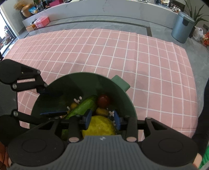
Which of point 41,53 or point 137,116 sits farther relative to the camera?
point 41,53

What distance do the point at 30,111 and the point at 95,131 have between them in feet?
0.744

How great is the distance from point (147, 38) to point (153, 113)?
283 millimetres

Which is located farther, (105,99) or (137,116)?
(137,116)

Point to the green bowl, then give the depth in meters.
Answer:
[83, 78], 0.182 meters

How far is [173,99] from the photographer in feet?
0.688

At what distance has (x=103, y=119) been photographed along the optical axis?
163 mm

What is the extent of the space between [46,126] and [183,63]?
1.341 ft

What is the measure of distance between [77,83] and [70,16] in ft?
5.846

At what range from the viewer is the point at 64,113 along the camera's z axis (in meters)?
0.182

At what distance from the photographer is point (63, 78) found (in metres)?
0.176

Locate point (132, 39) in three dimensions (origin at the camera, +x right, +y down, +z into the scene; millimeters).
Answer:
(109, -180, 317)

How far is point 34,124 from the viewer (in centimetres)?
10.8

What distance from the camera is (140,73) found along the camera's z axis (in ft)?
0.828

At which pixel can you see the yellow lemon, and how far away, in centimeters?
(99, 126), 14.8 centimeters

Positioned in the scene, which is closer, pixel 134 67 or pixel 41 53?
pixel 134 67

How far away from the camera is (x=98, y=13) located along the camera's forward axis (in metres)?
1.217

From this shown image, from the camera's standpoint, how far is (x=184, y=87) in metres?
0.220

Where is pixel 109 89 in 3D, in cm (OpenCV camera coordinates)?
(1.1, 0.2, 17.6)
